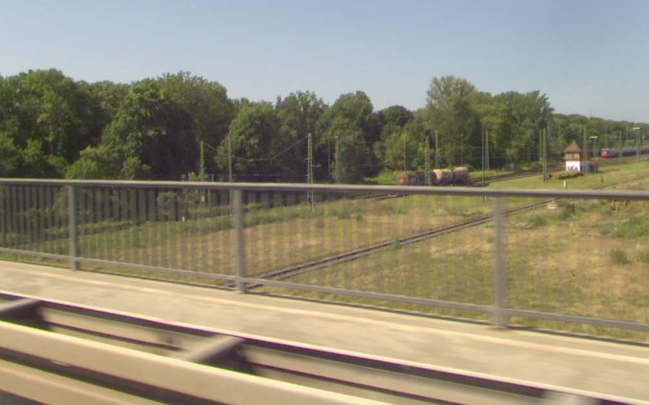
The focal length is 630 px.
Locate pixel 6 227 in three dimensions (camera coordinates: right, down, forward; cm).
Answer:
(-398, 31, 778)

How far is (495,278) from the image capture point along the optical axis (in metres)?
47.0

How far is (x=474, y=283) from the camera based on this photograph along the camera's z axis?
45.0 m

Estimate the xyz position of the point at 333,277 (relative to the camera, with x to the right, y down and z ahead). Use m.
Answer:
(0.62, 5.27, 47.35)

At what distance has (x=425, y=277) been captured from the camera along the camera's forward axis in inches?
1869

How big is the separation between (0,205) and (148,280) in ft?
135

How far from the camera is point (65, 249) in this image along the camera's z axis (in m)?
7.11

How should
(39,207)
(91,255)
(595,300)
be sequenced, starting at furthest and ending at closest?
(595,300), (39,207), (91,255)

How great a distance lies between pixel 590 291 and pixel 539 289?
3.08 meters

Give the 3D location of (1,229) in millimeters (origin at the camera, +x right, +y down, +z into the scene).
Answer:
(-3957, 324, 7619)

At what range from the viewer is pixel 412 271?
4986cm

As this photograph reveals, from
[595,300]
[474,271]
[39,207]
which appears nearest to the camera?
[39,207]

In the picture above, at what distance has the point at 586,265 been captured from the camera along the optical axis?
2019 inches

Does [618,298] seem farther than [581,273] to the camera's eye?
No

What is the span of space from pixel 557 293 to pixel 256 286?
20524mm

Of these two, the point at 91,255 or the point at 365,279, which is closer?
the point at 91,255

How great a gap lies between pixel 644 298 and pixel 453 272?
13.1 m

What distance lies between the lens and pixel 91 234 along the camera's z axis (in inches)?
270

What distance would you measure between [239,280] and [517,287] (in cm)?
1996

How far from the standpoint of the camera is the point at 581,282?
1777 inches

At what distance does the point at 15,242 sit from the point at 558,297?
38585mm

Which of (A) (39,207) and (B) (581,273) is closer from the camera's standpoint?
(A) (39,207)

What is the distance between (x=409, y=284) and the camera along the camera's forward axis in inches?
1769
